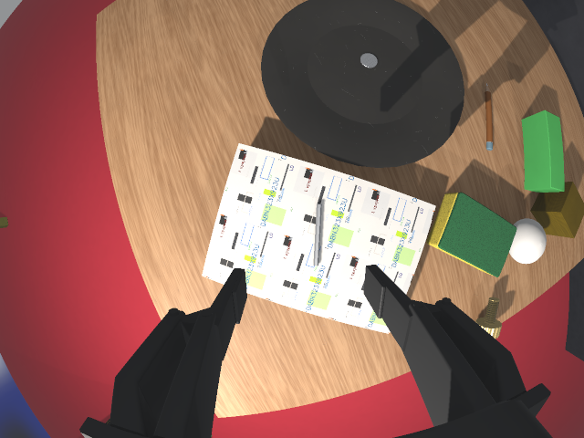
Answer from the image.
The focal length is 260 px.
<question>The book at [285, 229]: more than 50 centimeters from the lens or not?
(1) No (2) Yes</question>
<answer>(1) No</answer>
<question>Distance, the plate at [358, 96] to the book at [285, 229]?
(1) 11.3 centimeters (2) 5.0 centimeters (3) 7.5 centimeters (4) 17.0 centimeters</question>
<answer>(4) 17.0 centimeters</answer>
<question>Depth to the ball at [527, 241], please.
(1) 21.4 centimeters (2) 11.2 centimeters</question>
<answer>(1) 21.4 centimeters</answer>
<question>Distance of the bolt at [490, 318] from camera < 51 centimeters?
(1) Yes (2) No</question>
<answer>(1) Yes</answer>
